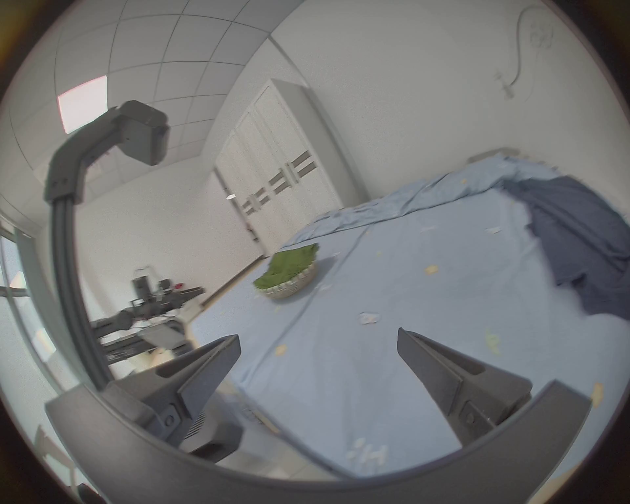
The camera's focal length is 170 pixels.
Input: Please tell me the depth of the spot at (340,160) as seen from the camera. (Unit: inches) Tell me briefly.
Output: Approximately 68.4 inches.
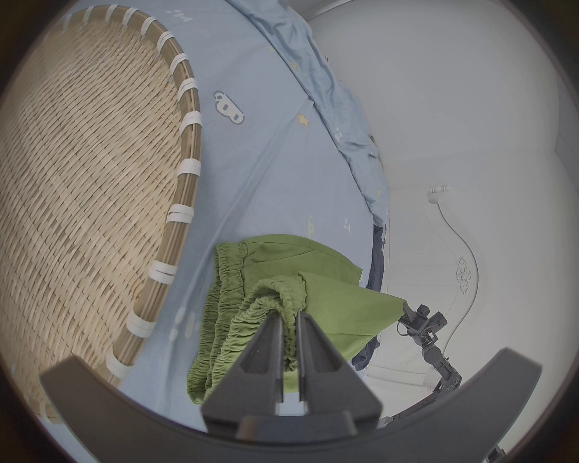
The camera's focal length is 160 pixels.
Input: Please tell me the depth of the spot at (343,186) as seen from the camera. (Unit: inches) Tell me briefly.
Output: Approximately 17.7 inches.
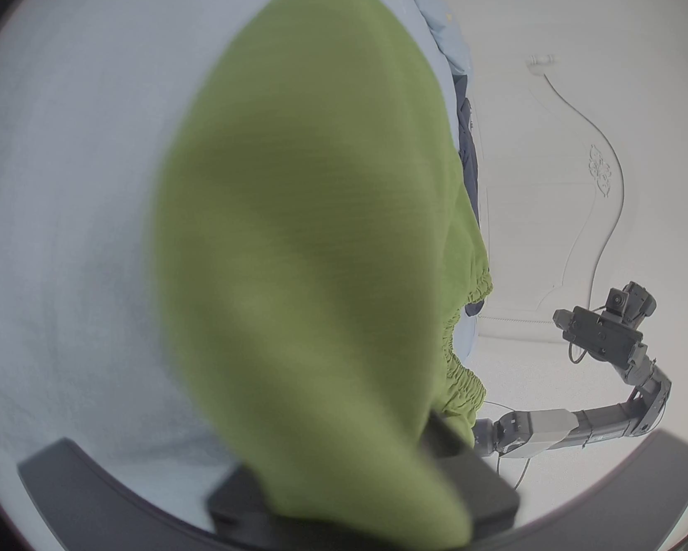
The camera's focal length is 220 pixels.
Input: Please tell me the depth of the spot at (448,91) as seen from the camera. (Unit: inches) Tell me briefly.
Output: Approximately 14.6 inches.
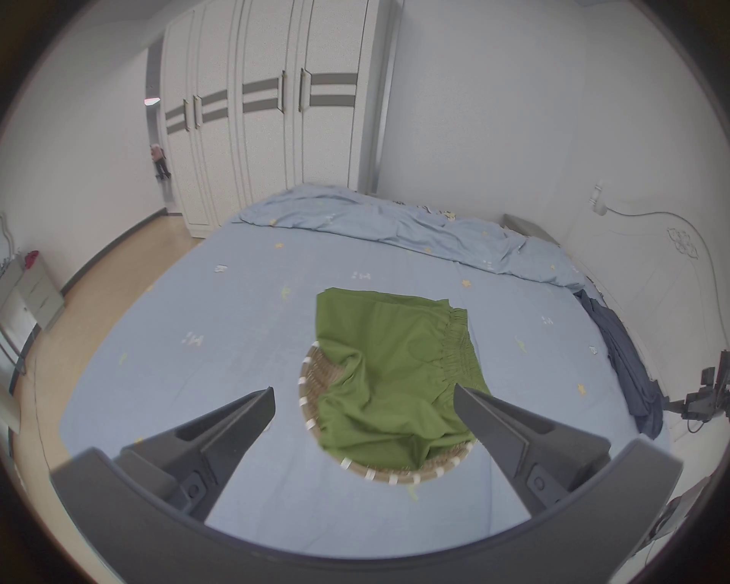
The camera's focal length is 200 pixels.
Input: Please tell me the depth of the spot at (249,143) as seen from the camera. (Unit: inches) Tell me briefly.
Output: Approximately 36.7 inches.
